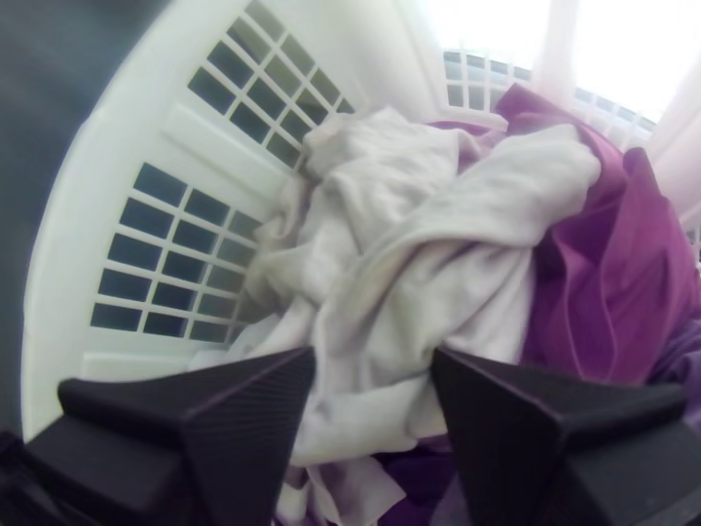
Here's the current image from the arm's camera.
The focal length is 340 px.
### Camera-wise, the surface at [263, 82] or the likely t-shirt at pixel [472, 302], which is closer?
The likely t-shirt at pixel [472, 302]

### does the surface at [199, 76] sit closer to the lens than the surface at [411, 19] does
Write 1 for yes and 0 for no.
1

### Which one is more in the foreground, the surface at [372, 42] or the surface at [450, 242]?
The surface at [450, 242]

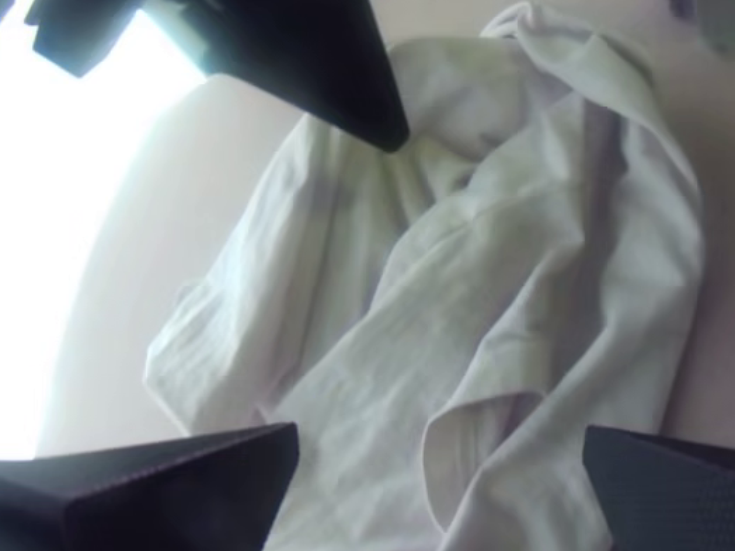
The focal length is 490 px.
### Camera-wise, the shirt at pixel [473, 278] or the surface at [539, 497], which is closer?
The surface at [539, 497]

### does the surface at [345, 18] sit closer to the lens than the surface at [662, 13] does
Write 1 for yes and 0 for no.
1

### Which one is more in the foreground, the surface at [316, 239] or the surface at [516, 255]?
The surface at [516, 255]

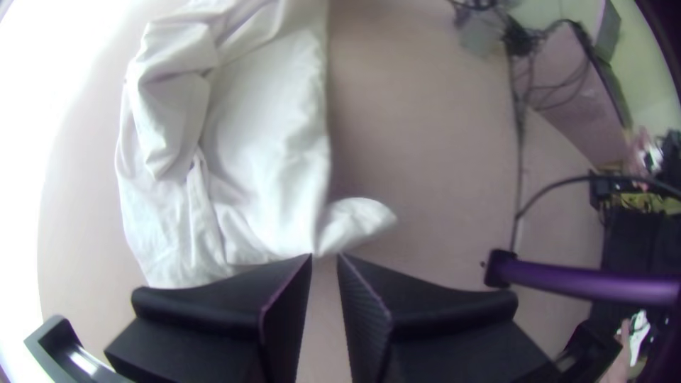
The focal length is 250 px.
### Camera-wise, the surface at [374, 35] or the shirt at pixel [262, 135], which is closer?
The shirt at pixel [262, 135]

